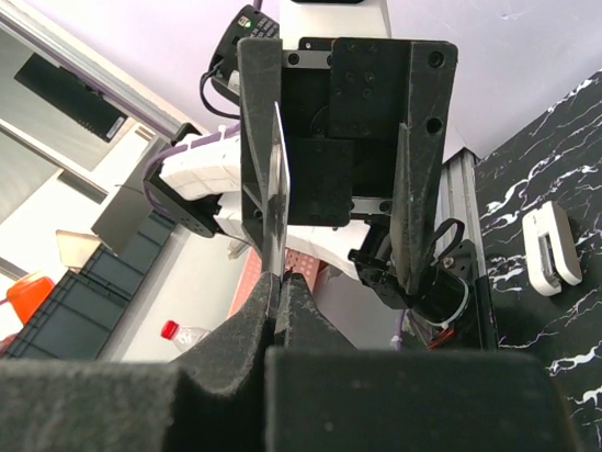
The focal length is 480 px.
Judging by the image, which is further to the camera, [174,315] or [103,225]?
[174,315]

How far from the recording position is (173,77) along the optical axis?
782 millimetres

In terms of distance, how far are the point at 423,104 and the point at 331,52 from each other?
5.3 cm

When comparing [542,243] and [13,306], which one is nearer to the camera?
[542,243]

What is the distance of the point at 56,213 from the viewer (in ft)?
9.172

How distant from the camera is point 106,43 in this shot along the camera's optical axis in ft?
2.507

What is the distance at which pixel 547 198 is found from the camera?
54.2 centimetres

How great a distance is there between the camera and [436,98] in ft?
0.725

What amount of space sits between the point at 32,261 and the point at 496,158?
2.614 metres

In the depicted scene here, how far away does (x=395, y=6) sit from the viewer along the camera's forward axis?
0.644m

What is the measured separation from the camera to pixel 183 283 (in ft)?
8.971

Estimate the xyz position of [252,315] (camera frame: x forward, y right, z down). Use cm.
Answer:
(10.3, -1.0, 1.9)

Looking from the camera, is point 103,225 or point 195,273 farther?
point 195,273

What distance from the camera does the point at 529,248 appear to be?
0.482 m

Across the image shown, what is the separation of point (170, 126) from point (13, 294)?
6.577ft

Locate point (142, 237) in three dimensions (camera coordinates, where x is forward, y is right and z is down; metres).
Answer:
(2.722, -0.906, 0.065)

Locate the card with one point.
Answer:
(277, 204)

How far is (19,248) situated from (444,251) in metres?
2.649
